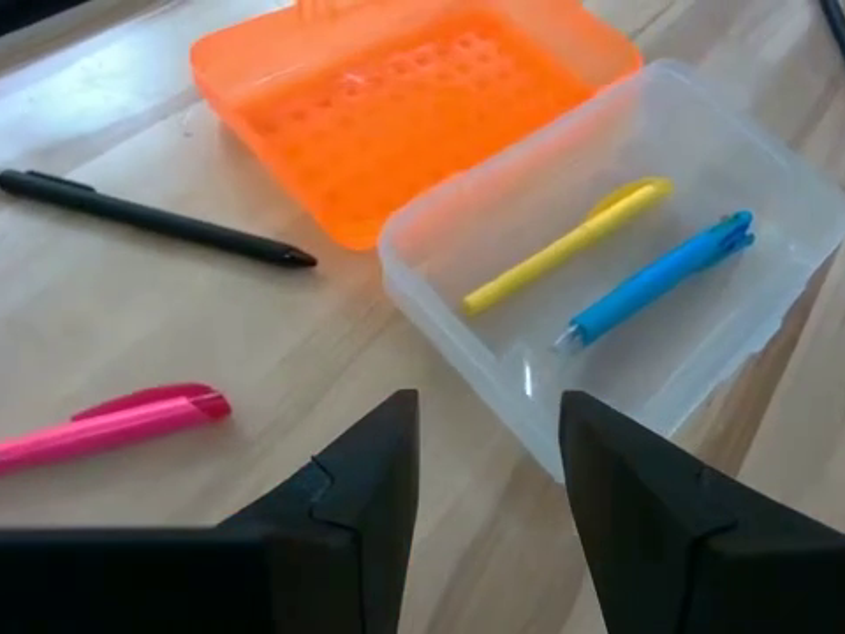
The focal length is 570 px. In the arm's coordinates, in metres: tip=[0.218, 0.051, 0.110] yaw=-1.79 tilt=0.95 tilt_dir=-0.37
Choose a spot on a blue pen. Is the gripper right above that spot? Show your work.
Blue pen: at (653, 284)
Where the gripper would land: (411, 549)
Gap right in the picture ≈ 0.108 m
Gap up in the picture ≈ 0.117 m
Picture right, in the arm's axes = (cos(yaw), sin(yaw)) = (cos(-1.79), sin(-1.79)) = (-0.217, -0.976)
Picture up, in the arm's axes = (-sin(yaw), cos(yaw)) = (0.976, -0.217)
Move = gap right × picture right + gap up × picture up = 0.108 × (-0.217, -0.976) + 0.117 × (0.976, -0.217) = (0.091, -0.131) m
Goal = tip + move = (0.218, 0.051) + (0.091, -0.131) = (0.309, -0.080) m
Distance to move = √(0.091² + (-0.131)²) = 0.160 m
Lined up (within 0.02 m)? 0.160 ≥ 0.02, so no
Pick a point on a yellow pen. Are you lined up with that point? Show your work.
Yellow pen: at (565, 249)
Where the gripper would land: (411, 549)
Gap right in the picture ≈ 0.068 m
Gap up in the picture ≈ 0.135 m
Picture right, in the arm's axes = (cos(yaw), sin(yaw)) = (cos(-1.79), sin(-1.79)) = (-0.217, -0.976)
Picture up, in the arm's axes = (-sin(yaw), cos(yaw)) = (0.976, -0.217)
Move = gap right × picture right + gap up × picture up = 0.068 × (-0.217, -0.976) + 0.135 × (0.976, -0.217) = (0.117, -0.096) m
Goal = tip + move = (0.218, 0.051) + (0.117, -0.096) = (0.335, -0.045) m
Distance to move = √(0.117² + (-0.096)²) = 0.151 m
Lined up (within 0.02 m)? 0.151 ≥ 0.02, so no
